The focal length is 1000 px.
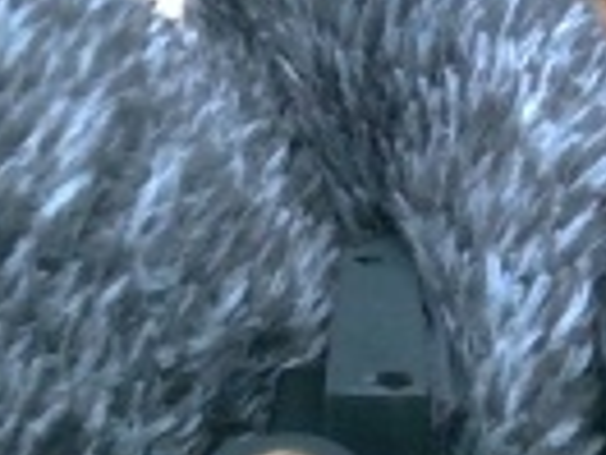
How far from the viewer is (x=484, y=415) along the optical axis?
0.296 ft

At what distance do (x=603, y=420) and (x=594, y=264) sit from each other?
0.058 feet

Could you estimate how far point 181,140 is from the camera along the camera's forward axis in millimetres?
138

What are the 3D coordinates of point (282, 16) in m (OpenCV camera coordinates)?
(-0.002, -0.027, 0.135)

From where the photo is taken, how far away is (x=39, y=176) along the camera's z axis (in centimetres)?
13.1

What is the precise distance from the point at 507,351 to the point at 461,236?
0.047 ft

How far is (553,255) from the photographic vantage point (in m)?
0.098

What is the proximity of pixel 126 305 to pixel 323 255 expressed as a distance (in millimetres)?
26

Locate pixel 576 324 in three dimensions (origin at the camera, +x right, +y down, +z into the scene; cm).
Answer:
(2.7, 0.9, 9.4)

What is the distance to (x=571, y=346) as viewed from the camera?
0.305 feet

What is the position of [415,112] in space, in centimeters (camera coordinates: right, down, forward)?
(1.3, -1.3, 11.5)

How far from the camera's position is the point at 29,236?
12.6 cm

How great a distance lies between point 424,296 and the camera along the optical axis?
0.101 meters

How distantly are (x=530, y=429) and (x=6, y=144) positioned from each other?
78 millimetres

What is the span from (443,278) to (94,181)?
5.2 centimetres

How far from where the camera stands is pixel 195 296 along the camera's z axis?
12.7cm

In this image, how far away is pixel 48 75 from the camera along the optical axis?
0.140m

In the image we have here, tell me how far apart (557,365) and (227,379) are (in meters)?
0.048
